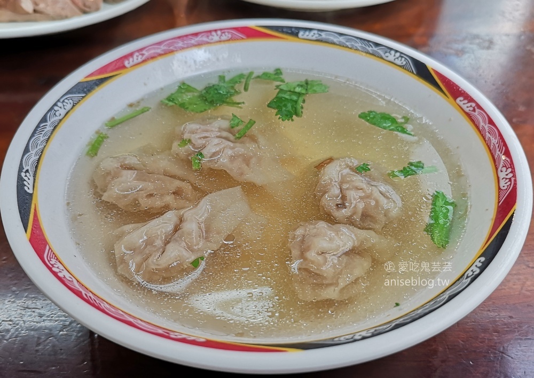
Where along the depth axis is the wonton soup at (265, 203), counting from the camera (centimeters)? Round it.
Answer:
23 cm
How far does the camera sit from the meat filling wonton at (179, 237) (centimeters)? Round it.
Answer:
21 cm
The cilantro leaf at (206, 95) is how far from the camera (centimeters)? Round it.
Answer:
26 cm
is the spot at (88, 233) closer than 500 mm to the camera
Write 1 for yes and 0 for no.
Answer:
1
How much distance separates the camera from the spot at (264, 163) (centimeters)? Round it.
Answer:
24 cm
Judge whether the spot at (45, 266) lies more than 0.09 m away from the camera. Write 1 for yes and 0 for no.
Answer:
1
